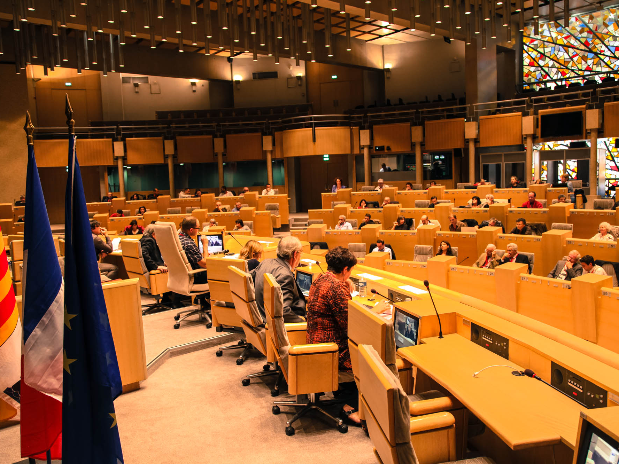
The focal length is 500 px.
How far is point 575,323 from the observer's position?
5.10 metres

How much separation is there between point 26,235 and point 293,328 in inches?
88.7

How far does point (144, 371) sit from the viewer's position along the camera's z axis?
179 inches

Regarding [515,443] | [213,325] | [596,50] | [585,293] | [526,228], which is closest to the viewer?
[515,443]

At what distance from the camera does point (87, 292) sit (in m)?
2.21

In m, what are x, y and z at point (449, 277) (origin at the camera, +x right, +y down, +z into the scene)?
(1.86, 0.61, 6.68)

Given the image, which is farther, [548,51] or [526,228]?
[548,51]

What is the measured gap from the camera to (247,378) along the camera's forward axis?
4.59m

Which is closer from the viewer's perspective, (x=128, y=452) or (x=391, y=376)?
(x=391, y=376)

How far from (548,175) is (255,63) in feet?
42.4

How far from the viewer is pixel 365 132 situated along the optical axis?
58.6 feet

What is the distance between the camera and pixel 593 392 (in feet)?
7.80

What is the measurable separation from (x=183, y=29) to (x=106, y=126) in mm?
5098

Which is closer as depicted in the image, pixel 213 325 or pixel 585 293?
pixel 585 293

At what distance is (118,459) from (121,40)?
11027 millimetres

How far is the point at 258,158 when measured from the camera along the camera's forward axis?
19166 mm

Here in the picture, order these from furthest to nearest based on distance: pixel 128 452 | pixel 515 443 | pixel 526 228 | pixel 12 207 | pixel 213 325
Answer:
pixel 12 207 → pixel 526 228 → pixel 213 325 → pixel 128 452 → pixel 515 443

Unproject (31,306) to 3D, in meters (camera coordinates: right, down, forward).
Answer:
(-1.28, 0.34, 2.34)

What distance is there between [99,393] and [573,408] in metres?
2.22

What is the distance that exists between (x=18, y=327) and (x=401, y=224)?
824cm

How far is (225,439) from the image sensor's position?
3.64 m

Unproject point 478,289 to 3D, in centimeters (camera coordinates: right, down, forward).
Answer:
(212, 73, 632)

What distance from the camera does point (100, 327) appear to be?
7.32 ft
